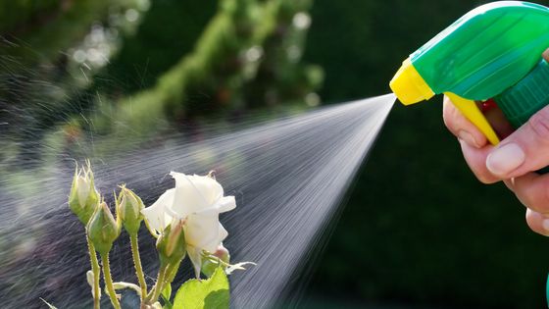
<question>Would the yellow nozzle go between two walls 5 centimeters apart? Return JSON.</question>
<answer>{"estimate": true}</answer>
<question>What's the span of the flower bud near x=83, y=194 along its longest direction in cm? Return JSON.</question>
<answer>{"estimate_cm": 3.1}</answer>
<question>the white flower how wide
[cm] Return JSON.</question>
<answer>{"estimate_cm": 4.5}</answer>
<question>Which is farther out, the yellow nozzle or the flower bud near x=83, y=194? Return JSON.</question>
<answer>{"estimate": "yellow nozzle"}</answer>
